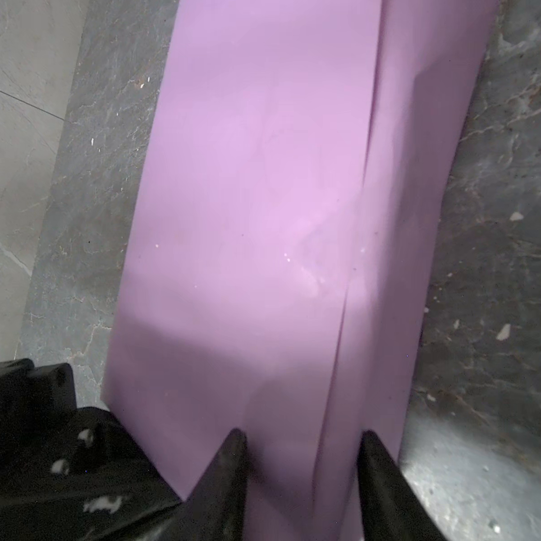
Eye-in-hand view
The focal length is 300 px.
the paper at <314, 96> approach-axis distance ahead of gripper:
1.7 in
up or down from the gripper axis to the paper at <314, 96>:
up
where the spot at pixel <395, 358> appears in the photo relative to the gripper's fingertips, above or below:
above
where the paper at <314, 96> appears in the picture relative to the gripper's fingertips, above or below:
above
